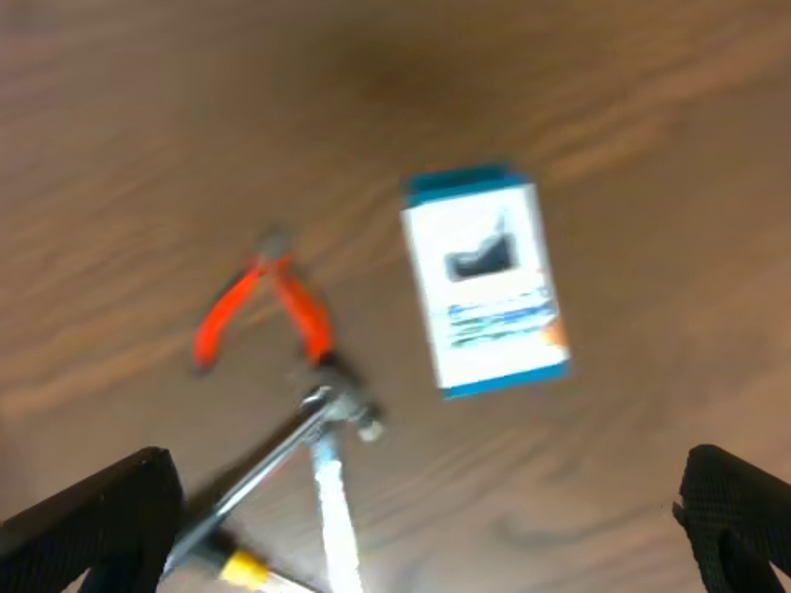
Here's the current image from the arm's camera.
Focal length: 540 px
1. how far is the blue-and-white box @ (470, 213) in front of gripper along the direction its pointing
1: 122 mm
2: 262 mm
2
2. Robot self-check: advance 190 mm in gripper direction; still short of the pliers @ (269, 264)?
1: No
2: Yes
2
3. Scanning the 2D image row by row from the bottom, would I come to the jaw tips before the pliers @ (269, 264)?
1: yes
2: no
1
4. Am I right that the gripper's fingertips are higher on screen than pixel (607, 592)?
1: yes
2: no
1
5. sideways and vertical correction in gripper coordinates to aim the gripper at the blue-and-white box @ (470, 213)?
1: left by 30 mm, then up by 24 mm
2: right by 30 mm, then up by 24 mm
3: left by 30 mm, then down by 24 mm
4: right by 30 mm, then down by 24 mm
4
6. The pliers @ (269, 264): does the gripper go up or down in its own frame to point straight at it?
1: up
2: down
2
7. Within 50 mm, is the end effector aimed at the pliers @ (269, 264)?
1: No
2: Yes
1
